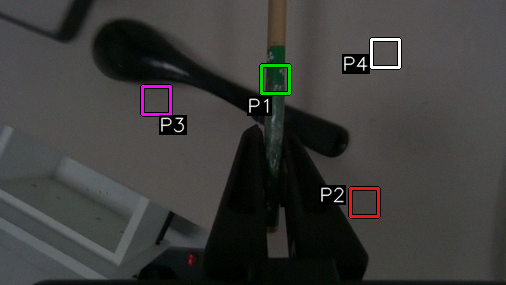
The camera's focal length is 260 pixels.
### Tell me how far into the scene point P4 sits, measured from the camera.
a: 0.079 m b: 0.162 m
b: 0.162 m

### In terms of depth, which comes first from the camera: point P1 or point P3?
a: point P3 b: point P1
b: point P1

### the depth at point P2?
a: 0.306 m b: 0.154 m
b: 0.154 m

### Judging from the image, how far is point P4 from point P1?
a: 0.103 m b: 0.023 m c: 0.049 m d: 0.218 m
a: 0.103 m

